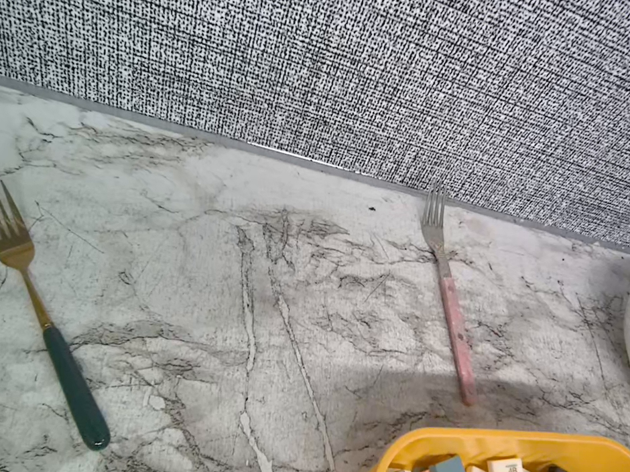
The distance between the lens and pixel x=139, y=179 is 38.0 centimetres.
The estimated distance from pixel x=438, y=69 to pixel x=143, y=307 is 31.8 centimetres.
The distance between the lens and pixel x=85, y=182 is 36.2 centimetres.
From the camera's viewpoint, the closer of pixel x=438, y=69 and pixel x=515, y=470 is pixel x=515, y=470.
From where the picture was taken, pixel x=145, y=158 is about 39.3 centimetres away.
The camera is separated from pixel x=143, y=307 by 32.4 centimetres.
The range from the camera to pixel x=200, y=108 is 44.3 centimetres.
